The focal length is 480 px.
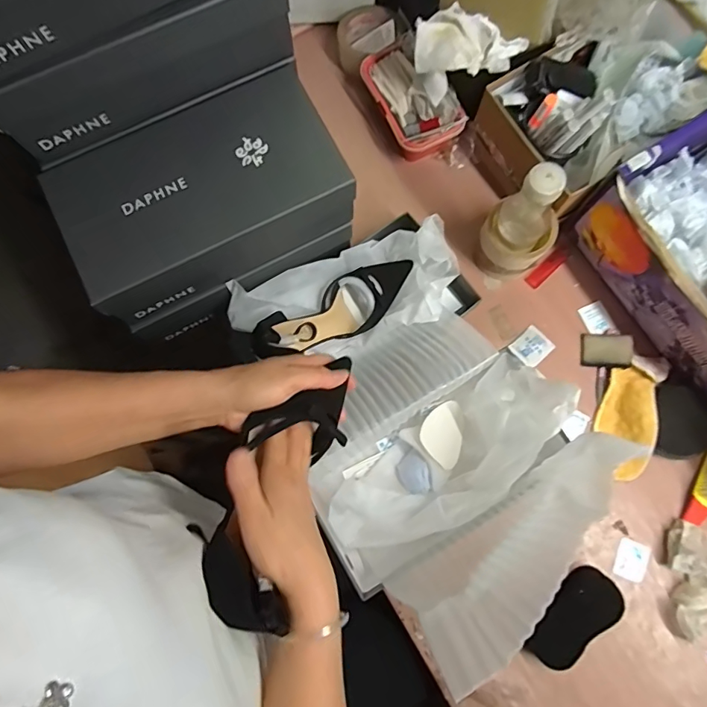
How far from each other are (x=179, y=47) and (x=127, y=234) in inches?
7.31

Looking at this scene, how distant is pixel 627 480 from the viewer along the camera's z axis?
24.00 inches

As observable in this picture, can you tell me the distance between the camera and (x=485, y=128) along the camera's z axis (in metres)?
0.656

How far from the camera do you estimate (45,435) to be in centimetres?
36.9

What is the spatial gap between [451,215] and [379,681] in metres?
0.639

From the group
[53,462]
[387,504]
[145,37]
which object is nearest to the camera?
[53,462]

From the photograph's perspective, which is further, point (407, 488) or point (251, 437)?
point (407, 488)

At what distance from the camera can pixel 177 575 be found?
316mm

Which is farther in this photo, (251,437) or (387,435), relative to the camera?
(387,435)

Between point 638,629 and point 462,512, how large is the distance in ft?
0.935

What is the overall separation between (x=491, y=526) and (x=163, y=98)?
57.4 cm

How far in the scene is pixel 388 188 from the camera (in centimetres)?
73.8

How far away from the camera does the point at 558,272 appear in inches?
26.50

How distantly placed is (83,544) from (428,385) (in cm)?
39.0

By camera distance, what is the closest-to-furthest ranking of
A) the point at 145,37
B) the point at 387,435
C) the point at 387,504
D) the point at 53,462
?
the point at 53,462, the point at 145,37, the point at 387,504, the point at 387,435

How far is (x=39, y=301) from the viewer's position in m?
1.450

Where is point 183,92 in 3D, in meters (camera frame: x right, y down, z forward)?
(-0.180, -0.277, 0.504)

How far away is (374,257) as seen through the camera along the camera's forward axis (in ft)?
2.145

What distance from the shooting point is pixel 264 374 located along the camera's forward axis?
1.386 feet

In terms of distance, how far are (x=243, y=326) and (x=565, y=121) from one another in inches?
17.95

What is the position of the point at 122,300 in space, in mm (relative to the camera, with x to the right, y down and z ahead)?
(-244, -56, 503)

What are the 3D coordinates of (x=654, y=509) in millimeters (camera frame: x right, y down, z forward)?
(387, 201, 611)
